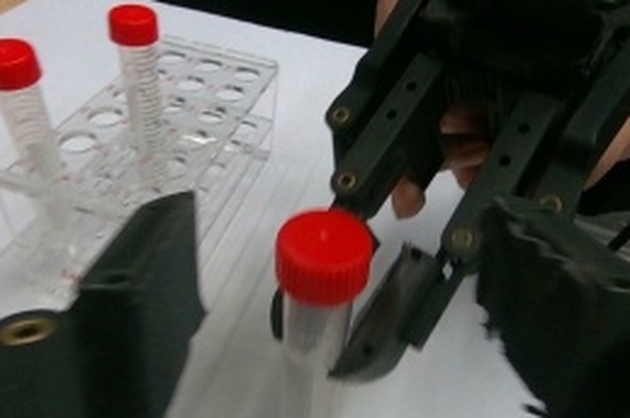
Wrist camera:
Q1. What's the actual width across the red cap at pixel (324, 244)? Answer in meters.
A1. about 0.019 meters

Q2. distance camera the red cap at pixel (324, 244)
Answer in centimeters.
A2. about 11.3 centimeters

